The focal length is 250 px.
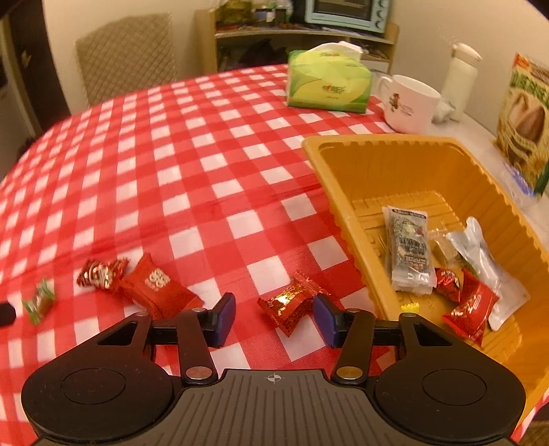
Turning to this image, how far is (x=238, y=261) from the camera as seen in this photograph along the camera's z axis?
209 millimetres

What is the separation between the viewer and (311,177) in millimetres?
270

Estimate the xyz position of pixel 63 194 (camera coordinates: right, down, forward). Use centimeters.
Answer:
(-28.6, -5.8, 25.9)

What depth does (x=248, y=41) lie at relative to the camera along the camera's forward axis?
3.387 ft

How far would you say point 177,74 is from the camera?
1048mm

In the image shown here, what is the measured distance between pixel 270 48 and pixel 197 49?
0.361 m

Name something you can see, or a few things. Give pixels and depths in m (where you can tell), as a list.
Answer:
- white mug [408,103]: 0.307 m
- green tissue box [327,80]: 0.335 m
- shiny red candy [291,303]: 0.172 m
- red packet [156,286]: 0.169 m
- orange tray [346,219]: 0.156 m
- sunflower seed bag [526,120]

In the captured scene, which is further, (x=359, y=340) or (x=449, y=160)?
(x=449, y=160)

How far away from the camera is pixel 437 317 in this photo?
0.589 ft

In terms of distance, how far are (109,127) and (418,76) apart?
4.118ft

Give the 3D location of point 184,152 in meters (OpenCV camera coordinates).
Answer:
(-0.115, -0.109, 0.302)

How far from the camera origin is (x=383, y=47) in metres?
0.966

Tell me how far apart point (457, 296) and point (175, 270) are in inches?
9.44

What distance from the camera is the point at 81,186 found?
10.55 inches

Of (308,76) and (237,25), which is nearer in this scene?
(308,76)

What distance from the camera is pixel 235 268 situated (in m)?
0.206

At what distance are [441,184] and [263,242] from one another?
0.760 ft
